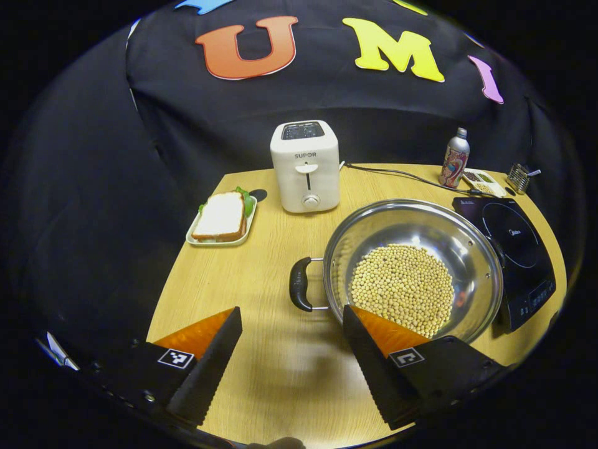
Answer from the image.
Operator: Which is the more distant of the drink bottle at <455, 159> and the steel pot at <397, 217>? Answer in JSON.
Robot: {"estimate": "drink bottle"}
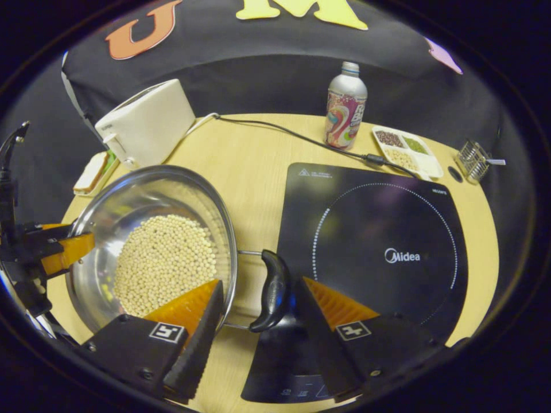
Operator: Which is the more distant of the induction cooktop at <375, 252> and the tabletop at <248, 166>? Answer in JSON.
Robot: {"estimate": "tabletop"}
